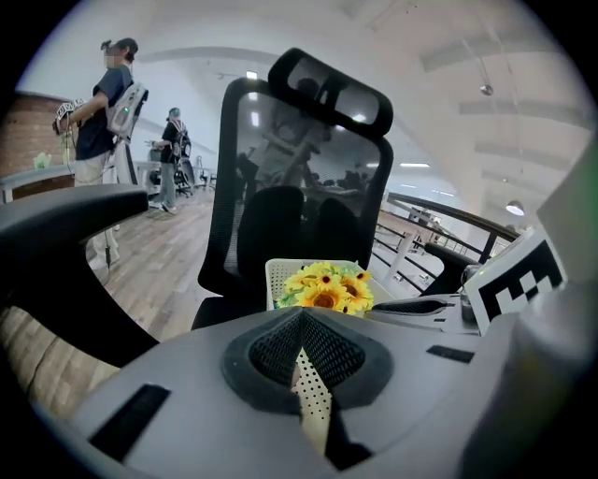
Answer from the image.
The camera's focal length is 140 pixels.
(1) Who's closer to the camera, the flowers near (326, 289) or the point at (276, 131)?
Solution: flowers near (326, 289)
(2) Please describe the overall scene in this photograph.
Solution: The view is a wide, fisheye image of a spacious indoor room with a wooden floor and a pale ceiling, seen from behind a gripper with dark, textured fingers. A black mesh office chair stands directly ahead, with a light-coloured perforated basket and yellow artificial-looking sunflowers in front of its backrest. People are standing on the left, and a railing and a black-and-white patterned marker are visible on the right.
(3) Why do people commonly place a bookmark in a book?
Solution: People use a bookmark so that they can easily find the page where they stopped reading.
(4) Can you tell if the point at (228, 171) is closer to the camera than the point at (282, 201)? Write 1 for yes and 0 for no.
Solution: 1
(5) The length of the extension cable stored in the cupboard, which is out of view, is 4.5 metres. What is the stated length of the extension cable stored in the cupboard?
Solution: 4.5 metres
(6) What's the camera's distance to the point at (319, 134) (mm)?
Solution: 315
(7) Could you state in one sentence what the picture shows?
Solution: The picture shows a gripper facing a black mesh office chair, with yellow sunflowers and a pale basket in front of the backrest and people standing in the background.
